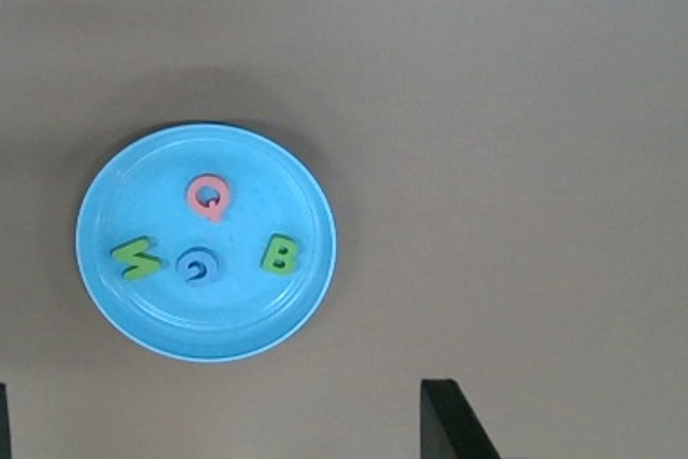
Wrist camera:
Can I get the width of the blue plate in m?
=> About 0.196m.
